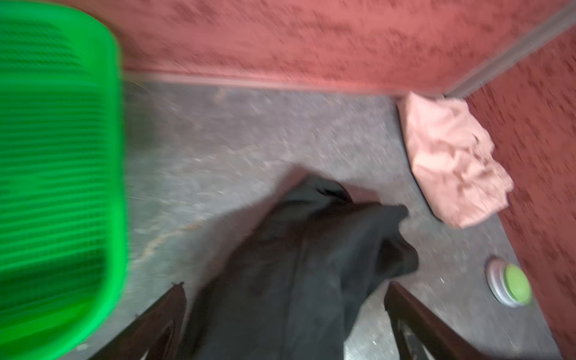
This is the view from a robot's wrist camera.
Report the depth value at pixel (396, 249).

about 354 mm

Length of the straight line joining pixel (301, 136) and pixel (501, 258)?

about 564 mm

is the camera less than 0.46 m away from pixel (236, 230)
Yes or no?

yes

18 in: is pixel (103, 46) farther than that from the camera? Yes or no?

no

